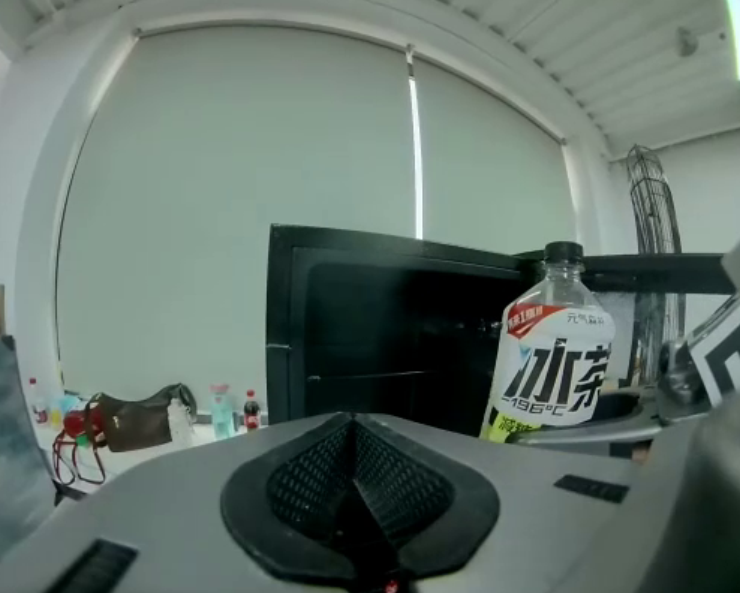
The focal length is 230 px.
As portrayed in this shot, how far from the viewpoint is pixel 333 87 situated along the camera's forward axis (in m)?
0.903

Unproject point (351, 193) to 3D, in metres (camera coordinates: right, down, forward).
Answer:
(-0.078, -0.455, 0.947)

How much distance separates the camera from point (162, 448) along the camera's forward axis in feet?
1.831

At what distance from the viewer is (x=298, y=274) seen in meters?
0.193

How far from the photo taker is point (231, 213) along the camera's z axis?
779 millimetres

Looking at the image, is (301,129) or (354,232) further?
(301,129)

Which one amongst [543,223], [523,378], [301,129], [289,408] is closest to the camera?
[523,378]

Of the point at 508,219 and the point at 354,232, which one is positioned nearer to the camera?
the point at 354,232

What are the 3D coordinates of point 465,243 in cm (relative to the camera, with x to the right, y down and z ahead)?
(51.3, -28.5, 116.5)

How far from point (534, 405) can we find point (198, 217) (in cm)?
106.7

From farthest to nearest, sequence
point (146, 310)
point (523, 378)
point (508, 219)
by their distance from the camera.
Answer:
point (508, 219), point (146, 310), point (523, 378)

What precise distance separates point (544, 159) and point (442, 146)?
46.31 inches

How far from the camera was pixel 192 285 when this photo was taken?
0.734m

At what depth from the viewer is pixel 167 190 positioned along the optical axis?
67.7 cm

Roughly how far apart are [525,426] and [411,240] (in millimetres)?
187

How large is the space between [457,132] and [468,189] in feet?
1.254

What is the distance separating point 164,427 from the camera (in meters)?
0.601

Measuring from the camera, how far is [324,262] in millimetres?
200

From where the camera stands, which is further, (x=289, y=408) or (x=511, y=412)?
(x=289, y=408)

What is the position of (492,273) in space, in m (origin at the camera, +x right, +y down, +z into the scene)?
(0.151, -0.029, 0.263)

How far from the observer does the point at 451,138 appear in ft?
3.751

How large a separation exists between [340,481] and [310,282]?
157mm

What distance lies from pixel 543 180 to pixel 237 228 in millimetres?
2129
